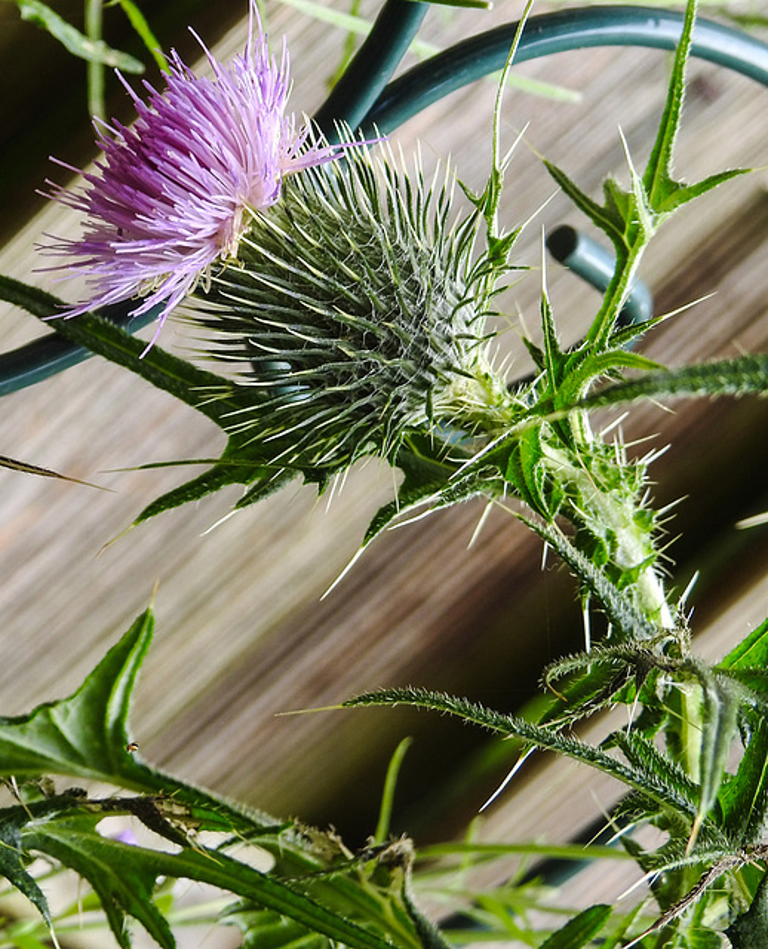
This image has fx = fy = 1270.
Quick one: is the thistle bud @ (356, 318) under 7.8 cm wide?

Yes

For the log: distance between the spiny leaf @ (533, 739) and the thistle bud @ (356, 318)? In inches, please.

As the crow flies, the spiny leaf @ (533, 739) to the thistle bud @ (356, 318) is 2.5 in.

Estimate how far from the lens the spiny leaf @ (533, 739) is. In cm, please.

From where the picture was taken, the spiny leaf @ (533, 739) is about 13.0 cm away.

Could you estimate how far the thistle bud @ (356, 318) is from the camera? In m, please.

The distance from the camera to the thistle bud @ (356, 318) is 0.166 m.

